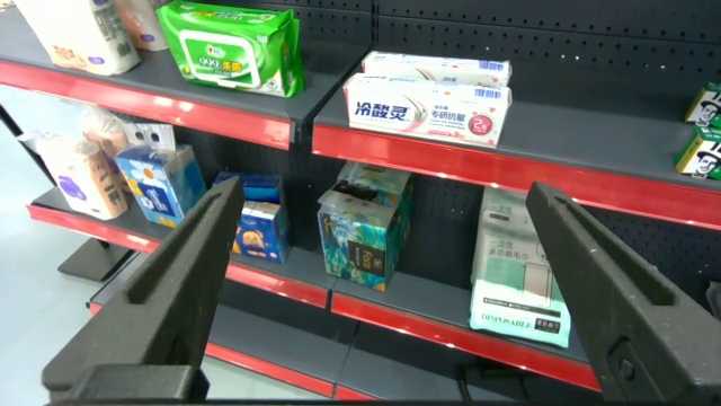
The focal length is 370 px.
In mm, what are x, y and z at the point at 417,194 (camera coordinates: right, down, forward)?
(130, -36, 833)

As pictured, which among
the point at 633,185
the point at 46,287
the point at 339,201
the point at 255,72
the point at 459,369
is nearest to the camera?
the point at 633,185

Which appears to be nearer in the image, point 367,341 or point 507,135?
point 507,135

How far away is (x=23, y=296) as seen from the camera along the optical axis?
1.172 m

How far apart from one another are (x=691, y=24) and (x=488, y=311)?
511mm

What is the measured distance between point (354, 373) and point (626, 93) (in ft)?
2.612

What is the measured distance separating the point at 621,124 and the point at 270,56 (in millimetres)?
451

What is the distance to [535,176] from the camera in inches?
16.37

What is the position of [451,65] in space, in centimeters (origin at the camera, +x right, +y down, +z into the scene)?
(11.4, -18.1, 46.0)

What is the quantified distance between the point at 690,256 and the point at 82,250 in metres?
1.721

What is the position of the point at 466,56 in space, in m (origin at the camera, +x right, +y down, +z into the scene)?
(0.180, -0.257, 0.615)

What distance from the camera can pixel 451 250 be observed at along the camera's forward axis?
2.583ft

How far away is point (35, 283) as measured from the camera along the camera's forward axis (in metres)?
1.208

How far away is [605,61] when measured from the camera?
0.560m

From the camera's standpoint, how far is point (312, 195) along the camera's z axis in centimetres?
86.3

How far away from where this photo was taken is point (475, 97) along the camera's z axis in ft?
1.321

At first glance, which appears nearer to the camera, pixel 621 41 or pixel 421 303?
pixel 621 41

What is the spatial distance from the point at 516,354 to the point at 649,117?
16.46 inches

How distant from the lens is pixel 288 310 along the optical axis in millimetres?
1024

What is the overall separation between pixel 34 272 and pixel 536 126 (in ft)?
5.116

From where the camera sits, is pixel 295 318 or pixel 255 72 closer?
pixel 255 72

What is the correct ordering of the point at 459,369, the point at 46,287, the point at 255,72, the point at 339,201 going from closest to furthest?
the point at 255,72 < the point at 339,201 < the point at 459,369 < the point at 46,287

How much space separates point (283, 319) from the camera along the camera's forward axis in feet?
3.290
